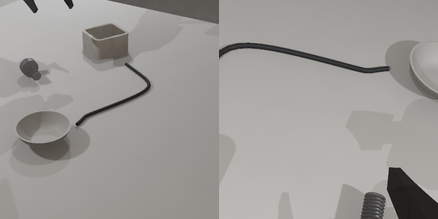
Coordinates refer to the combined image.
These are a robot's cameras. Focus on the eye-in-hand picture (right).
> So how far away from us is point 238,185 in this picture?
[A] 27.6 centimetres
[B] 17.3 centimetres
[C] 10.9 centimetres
[A] 27.6 centimetres
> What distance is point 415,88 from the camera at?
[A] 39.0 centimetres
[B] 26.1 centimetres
[A] 39.0 centimetres
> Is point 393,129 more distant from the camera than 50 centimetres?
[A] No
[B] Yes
[A] No
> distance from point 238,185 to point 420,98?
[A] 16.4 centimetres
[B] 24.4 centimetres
[B] 24.4 centimetres
